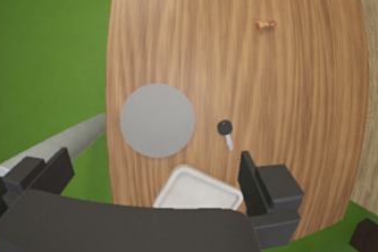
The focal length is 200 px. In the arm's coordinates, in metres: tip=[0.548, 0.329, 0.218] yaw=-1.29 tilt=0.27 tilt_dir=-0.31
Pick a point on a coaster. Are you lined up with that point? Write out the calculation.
Coaster: pixel (156, 120)
Where the gripper would land: (153, 119)
Gap right in the picture ≈ 0.005 m
Gap up in the picture ≈ -0.001 m
Picture right, in the arm's axes = (cos(yaw), sin(yaw)) = (cos(-1.29), sin(-1.29)) = (0.277, -0.961)
Picture up, in the arm's axes = (-sin(yaw), cos(yaw)) = (0.961, 0.277)
Move = gap right * picture right + gap up * picture up = 0.005 * (0.277, -0.961) + (-0.001) * (0.961, 0.277) = (0.000, -0.005) m
Goal = tip + move = (0.548, 0.329) + (0.000, -0.005) = (0.548, 0.324) m
Length of the move = sqrt(0.000^2 + (-0.005)^2) = 0.005 m
Lined up (within 0.02 m)? 0.005 < 0.02, so yes
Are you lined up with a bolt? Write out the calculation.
Bolt: pixel (266, 24)
Where the gripper would land: (153, 119)
Gap right in the picture ≈ 0.168 m
Gap up in the picture ≈ 0.140 m
Picture right, in the arm's axes = (cos(yaw), sin(yaw)) = (cos(-1.29), sin(-1.29)) = (0.277, -0.961)
Picture up, in the arm's axes = (-sin(yaw), cos(yaw)) = (0.961, 0.277)
Move = gap right * picture right + gap up * picture up = 0.168 * (0.277, -0.961) + 0.140 * (0.961, 0.277) = (0.181, -0.123) m
Goal = tip + move = (0.548, 0.329) + (0.181, -0.123) = (0.729, 0.206) m
Length of the move = sqrt(0.181^2 + (-0.123)^2) = 0.219 m
Lined up (within 0.02 m)? 0.219 >= 0.02, so no
